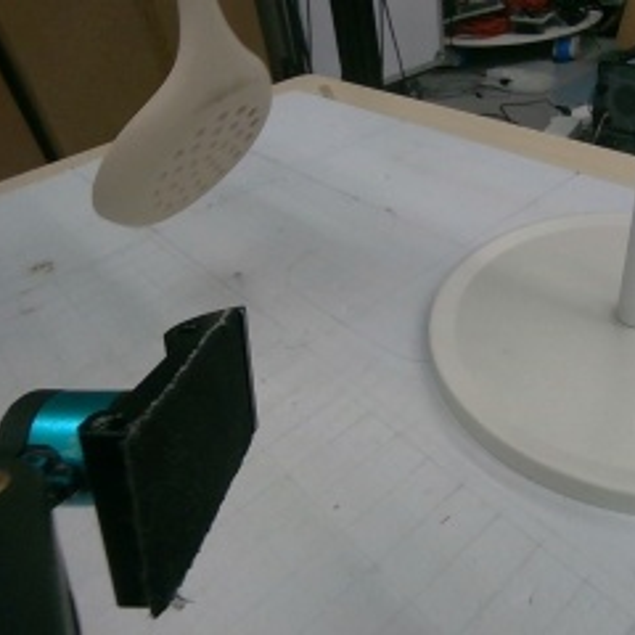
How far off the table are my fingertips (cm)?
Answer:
12.5 centimetres
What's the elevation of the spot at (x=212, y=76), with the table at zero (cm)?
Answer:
13.6 centimetres
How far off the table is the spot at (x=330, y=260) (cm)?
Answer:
0.0 centimetres
